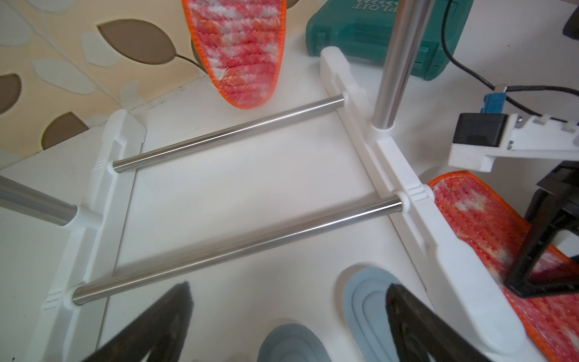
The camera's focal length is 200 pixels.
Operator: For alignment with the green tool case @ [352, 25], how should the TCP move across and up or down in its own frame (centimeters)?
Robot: 11.0 cm to the right / 15.4 cm up
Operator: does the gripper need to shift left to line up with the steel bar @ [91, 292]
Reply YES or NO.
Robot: YES
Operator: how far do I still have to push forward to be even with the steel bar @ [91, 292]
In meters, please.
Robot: roughly 0.073 m
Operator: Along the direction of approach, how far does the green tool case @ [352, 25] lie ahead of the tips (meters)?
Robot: roughly 0.361 m
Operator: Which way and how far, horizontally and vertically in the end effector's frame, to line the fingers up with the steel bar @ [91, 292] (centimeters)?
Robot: 20.2 cm to the left / 10.0 cm down
